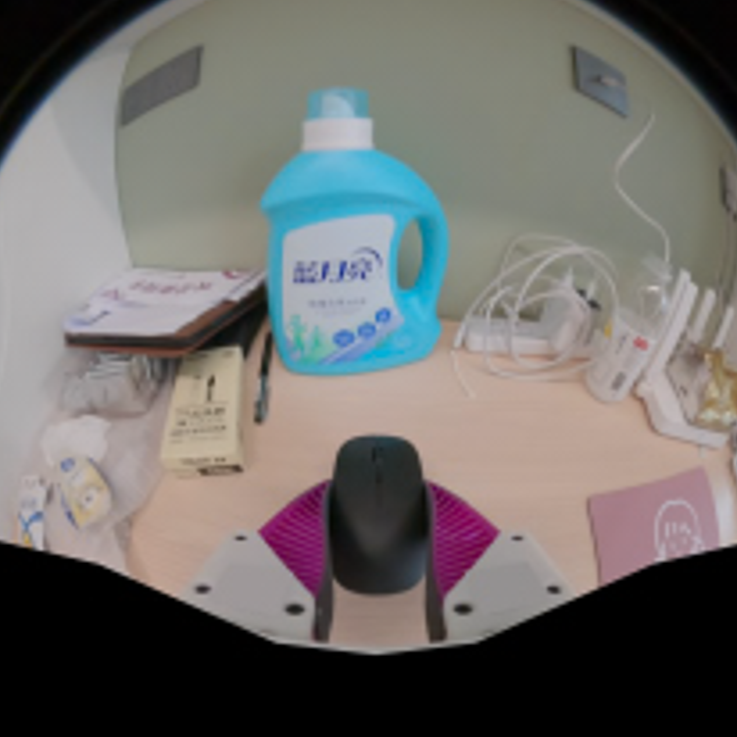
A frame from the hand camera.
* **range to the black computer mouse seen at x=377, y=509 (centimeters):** 12.5
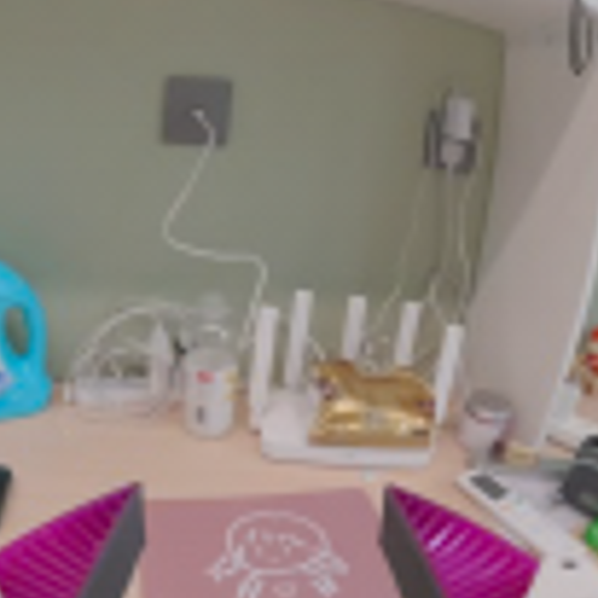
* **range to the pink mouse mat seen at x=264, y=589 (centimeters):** 41.5
